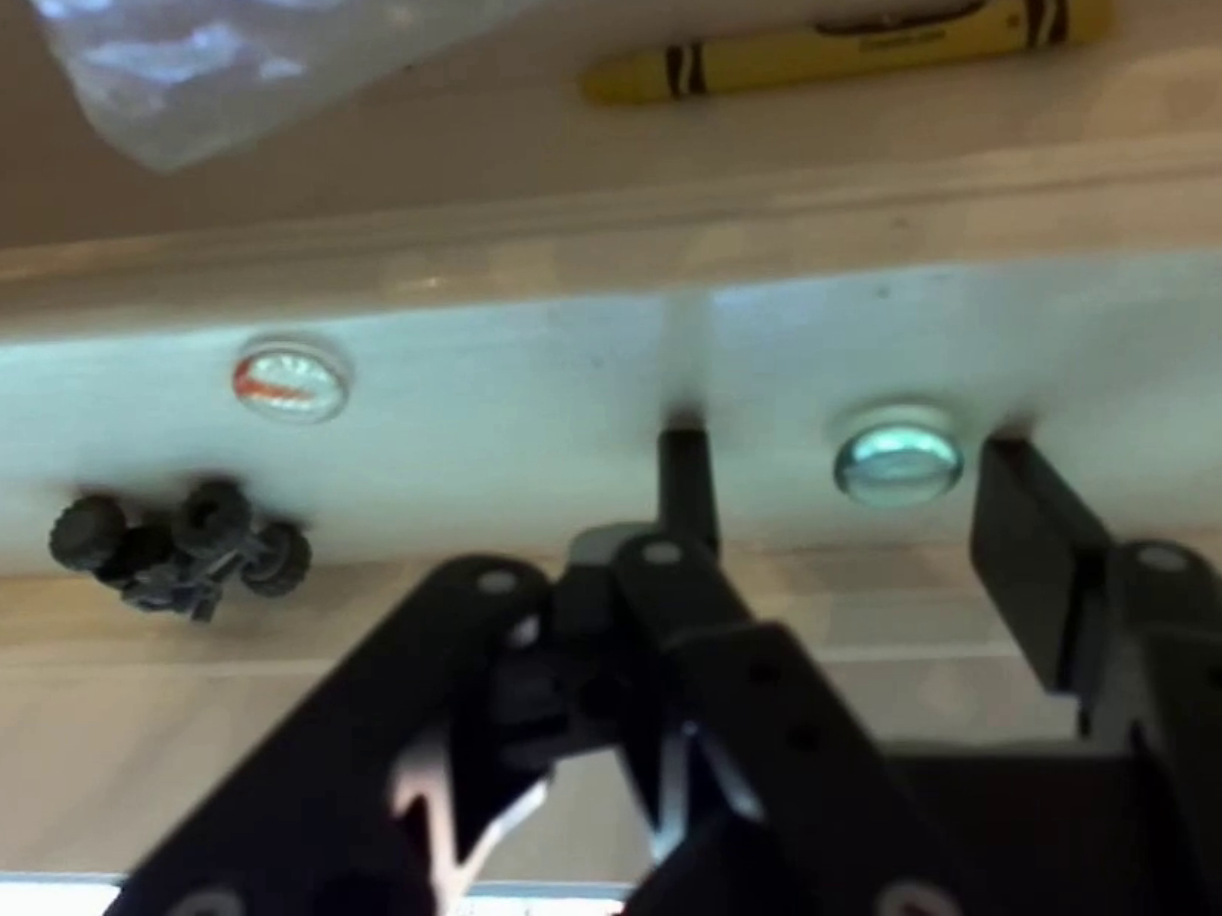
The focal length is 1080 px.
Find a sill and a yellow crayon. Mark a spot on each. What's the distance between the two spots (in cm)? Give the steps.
Sill: at (514, 436), depth ≈ 16.8 cm
Yellow crayon: at (847, 46), depth ≈ 18.3 cm
Gap across the image ≈ 8.5 cm
Depth gap = 18.3 − 16.8 = 1.5 cm
Straight-line distance = √(gap across the image² + depth gap²) = √(8.5² + 1.5²) = 8.6 cm
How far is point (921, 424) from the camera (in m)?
0.159
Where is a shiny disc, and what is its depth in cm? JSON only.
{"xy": [899, 460], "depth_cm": 16.1}
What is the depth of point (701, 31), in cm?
19.0
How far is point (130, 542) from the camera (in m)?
0.190
